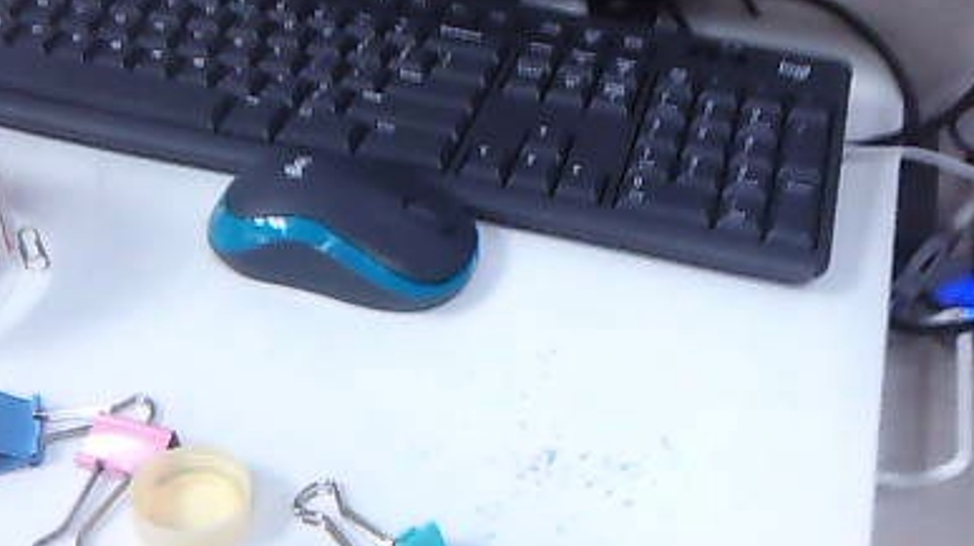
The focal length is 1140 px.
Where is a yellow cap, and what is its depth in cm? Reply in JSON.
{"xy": [190, 501], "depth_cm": 32.4}
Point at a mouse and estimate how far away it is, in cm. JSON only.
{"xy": [341, 227], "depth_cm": 39.3}
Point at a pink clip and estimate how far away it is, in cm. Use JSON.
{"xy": [124, 444], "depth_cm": 33.7}
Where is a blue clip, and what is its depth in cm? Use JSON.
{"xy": [11, 429], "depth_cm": 33.9}
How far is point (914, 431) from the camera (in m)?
0.454
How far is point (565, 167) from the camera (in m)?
0.451
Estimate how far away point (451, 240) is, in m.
0.409
